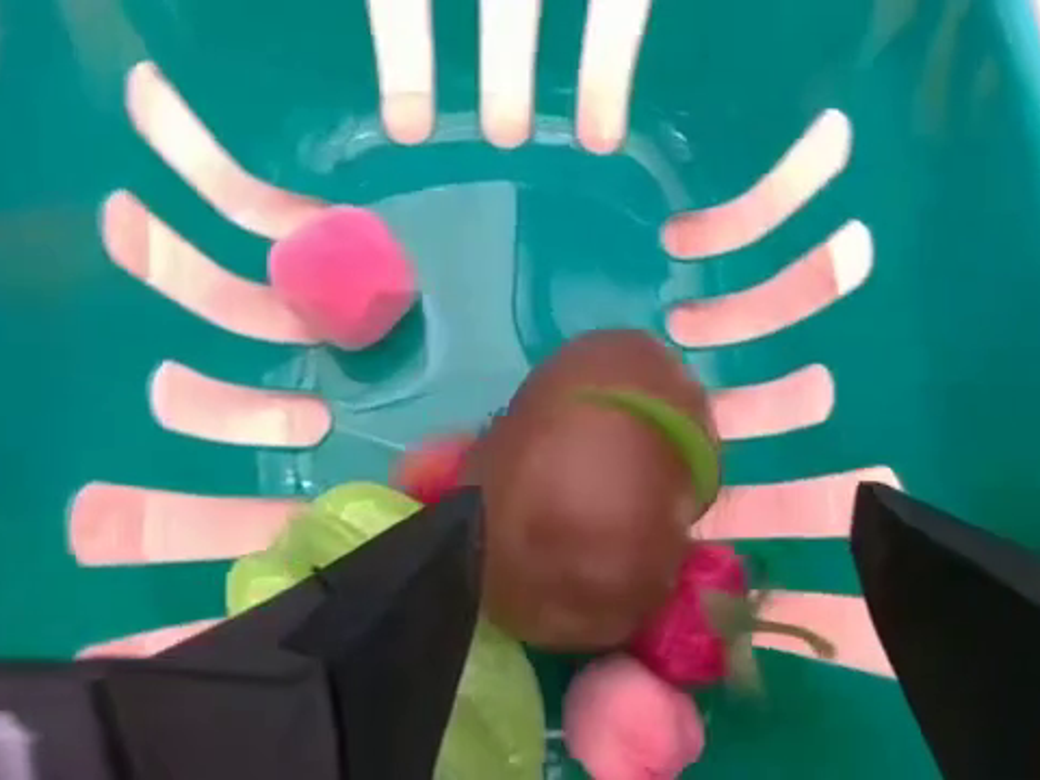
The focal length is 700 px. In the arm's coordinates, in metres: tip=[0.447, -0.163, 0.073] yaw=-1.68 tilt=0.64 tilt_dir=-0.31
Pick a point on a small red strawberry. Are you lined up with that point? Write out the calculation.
Small red strawberry: at (694, 642)
Spot straight below the gripper: (646, 521)
Gap right in the picture ≈ 0.015 m
Gap up in the picture ≈ -0.021 m
Picture right, in the arm's axes = (cos(yaw), sin(yaw)) = (cos(-1.68), sin(-1.68)) = (-0.109, -0.994)
Picture up, in the arm's axes = (-sin(yaw), cos(yaw)) = (0.994, -0.109)
Move = gap right · picture right + gap up · picture up = 0.015 · (-0.109, -0.994) + (-0.021) · (0.994, -0.109) = (-0.023, -0.013) m
New position = tip + move = (0.447, -0.163) + (-0.023, -0.013) = (0.424, -0.176) m
Distance to move = √((-0.023)² + (-0.013)²) = 0.026 m
Lined up (within 0.02 m)? 0.026 ≥ 0.02, so no
